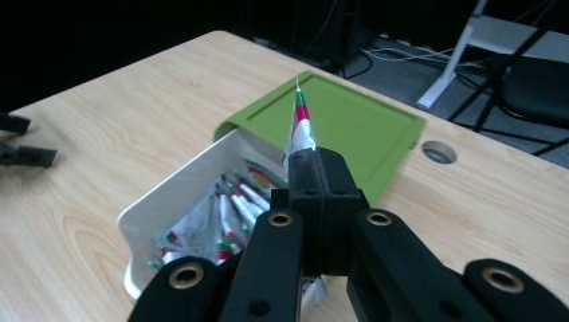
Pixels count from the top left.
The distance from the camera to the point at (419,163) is 409 millimetres.
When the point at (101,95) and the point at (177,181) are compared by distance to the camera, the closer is the point at (177,181).
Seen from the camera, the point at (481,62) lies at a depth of 1809 millimetres.
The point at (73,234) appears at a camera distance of 311 millimetres.
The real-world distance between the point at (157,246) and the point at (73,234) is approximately 143 millimetres.
